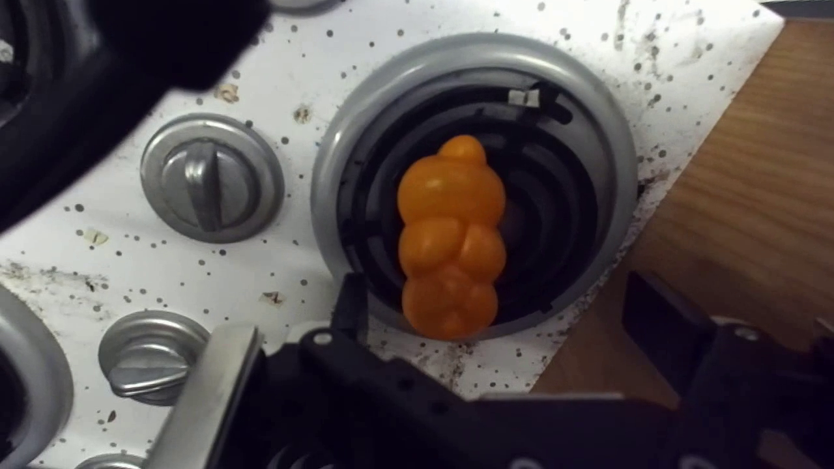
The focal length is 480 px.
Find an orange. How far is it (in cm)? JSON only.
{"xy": [453, 241], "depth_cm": 16.7}
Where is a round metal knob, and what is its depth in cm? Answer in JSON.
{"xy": [212, 179], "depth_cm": 18.2}
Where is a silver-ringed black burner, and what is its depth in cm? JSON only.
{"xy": [554, 201], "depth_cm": 19.3}
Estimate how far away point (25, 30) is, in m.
0.154
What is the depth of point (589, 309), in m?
0.231
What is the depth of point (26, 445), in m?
0.232
